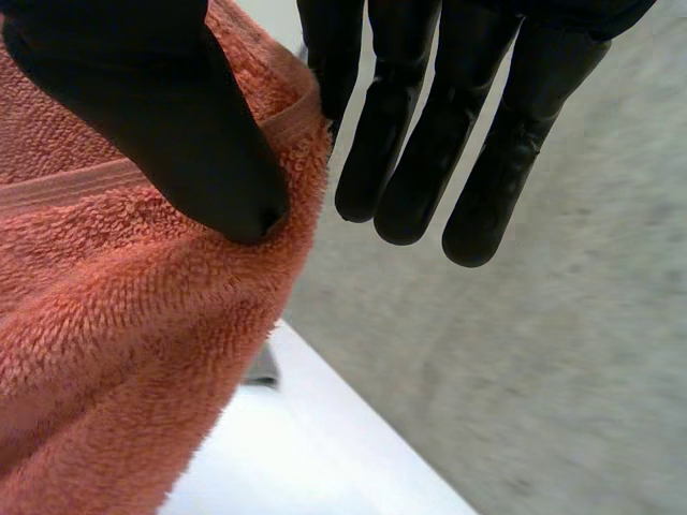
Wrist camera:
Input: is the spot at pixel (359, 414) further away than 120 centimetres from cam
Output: no
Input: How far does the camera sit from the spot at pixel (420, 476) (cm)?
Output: Approximately 58.7 centimetres.
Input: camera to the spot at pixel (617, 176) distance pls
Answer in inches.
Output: I'd say 21.6 inches.
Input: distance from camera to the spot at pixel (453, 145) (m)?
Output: Close to 0.124 metres.
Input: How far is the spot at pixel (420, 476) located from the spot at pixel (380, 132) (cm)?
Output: They're about 58.2 centimetres apart.
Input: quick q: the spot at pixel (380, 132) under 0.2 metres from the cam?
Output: yes
